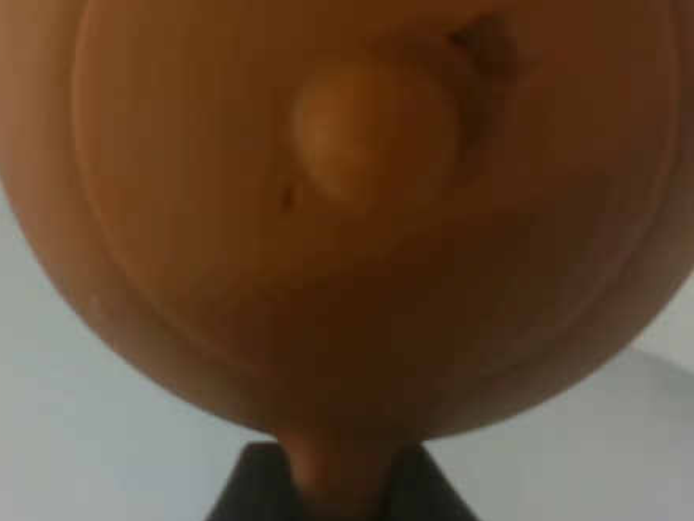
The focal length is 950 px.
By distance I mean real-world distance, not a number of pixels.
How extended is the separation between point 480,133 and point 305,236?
20mm

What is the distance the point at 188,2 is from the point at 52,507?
36.5cm

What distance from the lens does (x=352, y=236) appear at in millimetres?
95

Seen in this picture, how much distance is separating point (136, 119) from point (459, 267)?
1.40 inches

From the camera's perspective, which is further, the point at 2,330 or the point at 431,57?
the point at 2,330

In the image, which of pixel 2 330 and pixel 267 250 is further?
pixel 2 330

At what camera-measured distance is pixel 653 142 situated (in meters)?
0.097

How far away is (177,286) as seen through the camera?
0.099 meters

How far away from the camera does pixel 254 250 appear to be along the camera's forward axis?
0.096 meters

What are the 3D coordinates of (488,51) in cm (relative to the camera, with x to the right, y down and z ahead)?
(1.3, -2.0, 9.0)

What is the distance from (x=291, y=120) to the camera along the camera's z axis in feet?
0.298

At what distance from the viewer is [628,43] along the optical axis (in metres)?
0.093

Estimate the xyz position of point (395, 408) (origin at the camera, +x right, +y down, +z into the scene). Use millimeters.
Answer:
(5, 16, 106)

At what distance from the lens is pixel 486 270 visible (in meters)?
0.099

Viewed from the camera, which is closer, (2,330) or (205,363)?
(205,363)

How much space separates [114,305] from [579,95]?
5.2cm

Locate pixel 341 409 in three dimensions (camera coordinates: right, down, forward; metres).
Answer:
(-0.001, 0.016, 0.105)

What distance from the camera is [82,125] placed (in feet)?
0.306

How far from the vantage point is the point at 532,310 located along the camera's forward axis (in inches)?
4.06

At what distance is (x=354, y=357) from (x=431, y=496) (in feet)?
0.055
